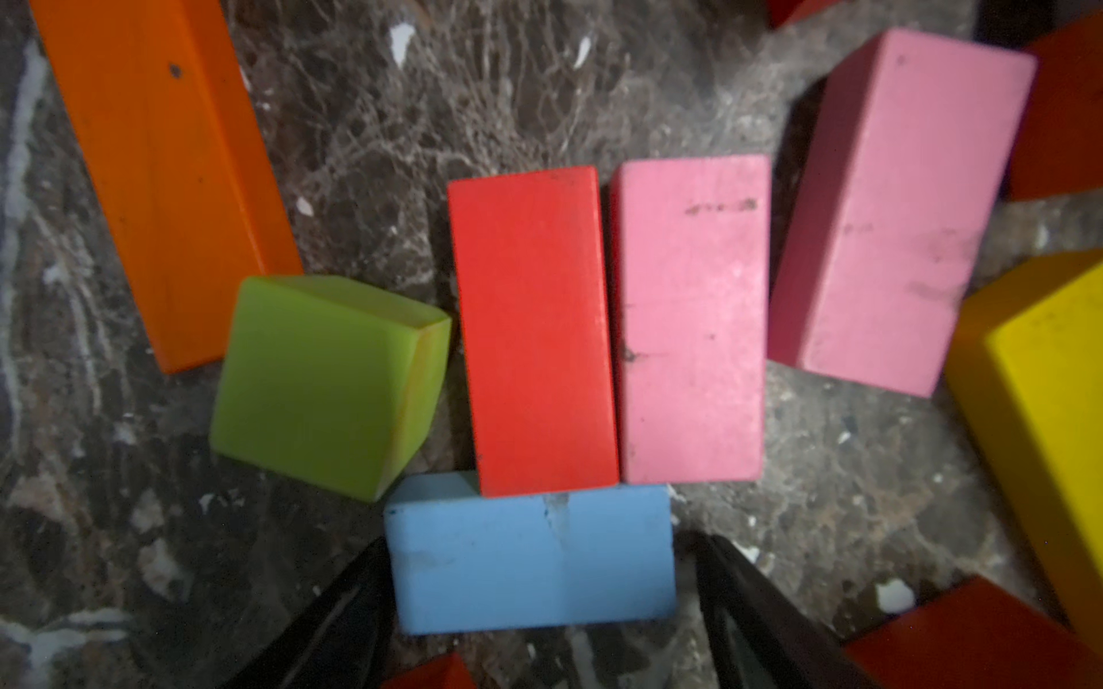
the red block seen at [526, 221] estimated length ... 60 mm
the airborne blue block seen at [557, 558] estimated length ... 60 mm
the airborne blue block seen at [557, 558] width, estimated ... 28 mm
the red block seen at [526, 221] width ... 28 mm
